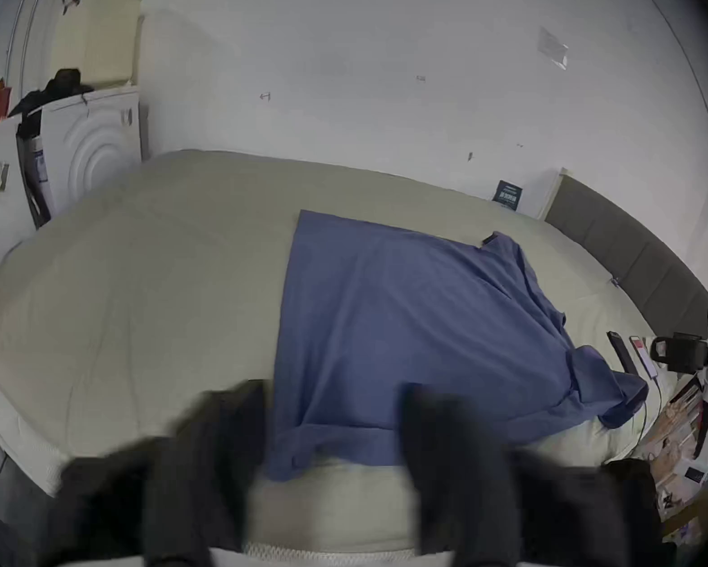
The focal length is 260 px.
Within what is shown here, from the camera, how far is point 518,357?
13.53 inches

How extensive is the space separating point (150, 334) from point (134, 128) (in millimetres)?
1128

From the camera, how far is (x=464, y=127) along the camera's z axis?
3.197 ft

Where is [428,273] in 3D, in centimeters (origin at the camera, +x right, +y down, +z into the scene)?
(13.5, -1.8, 45.3)

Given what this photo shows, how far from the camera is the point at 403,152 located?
1.055 metres

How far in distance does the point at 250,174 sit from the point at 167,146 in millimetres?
692

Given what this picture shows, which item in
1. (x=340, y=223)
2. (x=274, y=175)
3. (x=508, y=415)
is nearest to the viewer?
(x=508, y=415)

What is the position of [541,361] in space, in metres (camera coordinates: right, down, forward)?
(0.313, 0.130, 0.341)

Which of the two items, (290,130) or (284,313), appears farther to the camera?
(290,130)

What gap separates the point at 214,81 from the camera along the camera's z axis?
2.523 ft

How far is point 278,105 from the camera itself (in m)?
0.886

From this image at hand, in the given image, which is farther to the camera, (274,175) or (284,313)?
(274,175)

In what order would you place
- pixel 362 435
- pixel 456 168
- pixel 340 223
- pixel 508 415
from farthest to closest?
pixel 456 168 → pixel 340 223 → pixel 508 415 → pixel 362 435

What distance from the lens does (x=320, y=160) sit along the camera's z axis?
1.058 m

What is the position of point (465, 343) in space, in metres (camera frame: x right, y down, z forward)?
(0.164, 0.088, 0.349)

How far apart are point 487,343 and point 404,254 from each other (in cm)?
22.5

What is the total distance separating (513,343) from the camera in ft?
1.205

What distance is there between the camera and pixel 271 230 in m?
0.474

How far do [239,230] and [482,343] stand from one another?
18.54 inches

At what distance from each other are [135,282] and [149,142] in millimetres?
1159

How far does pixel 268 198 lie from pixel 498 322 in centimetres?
57.9

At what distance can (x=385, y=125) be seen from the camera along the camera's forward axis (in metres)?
0.971

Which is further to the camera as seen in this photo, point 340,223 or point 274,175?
point 274,175
